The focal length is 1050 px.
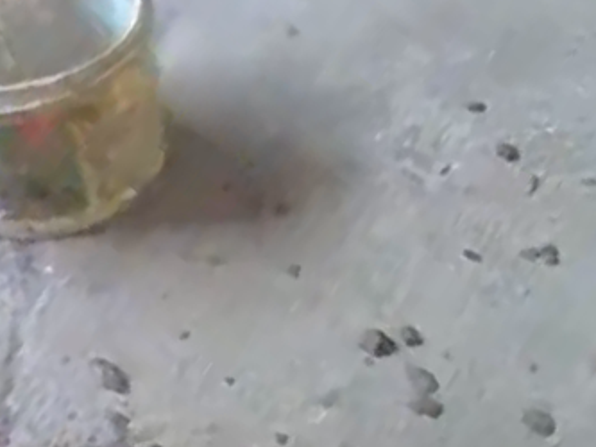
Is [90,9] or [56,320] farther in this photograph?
[90,9]

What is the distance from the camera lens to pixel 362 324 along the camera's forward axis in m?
0.700

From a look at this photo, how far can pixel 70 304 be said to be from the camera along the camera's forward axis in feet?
2.333

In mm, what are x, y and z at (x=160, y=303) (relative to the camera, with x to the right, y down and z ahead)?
(-94, 54, 720)

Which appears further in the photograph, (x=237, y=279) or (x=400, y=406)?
(x=237, y=279)

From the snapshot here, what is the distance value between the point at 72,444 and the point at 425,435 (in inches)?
8.45

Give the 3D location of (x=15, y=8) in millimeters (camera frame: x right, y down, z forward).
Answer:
(-217, -166, 795)

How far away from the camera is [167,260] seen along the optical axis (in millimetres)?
753

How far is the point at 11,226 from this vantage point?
74.5cm

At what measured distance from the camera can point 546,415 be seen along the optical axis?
65.8 cm

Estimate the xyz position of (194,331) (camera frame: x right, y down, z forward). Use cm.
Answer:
(-6.9, 7.2, 69.9)

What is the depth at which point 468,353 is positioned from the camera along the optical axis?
690 mm

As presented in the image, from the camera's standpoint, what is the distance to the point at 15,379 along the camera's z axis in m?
0.678

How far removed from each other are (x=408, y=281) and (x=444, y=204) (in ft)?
0.264

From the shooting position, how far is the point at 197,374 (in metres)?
0.677

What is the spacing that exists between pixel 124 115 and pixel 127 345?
163mm

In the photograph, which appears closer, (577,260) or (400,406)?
(400,406)

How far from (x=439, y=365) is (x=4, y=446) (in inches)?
10.89

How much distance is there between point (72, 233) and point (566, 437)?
0.359 m

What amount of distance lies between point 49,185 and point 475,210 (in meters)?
0.305

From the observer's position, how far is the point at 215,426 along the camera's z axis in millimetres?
646
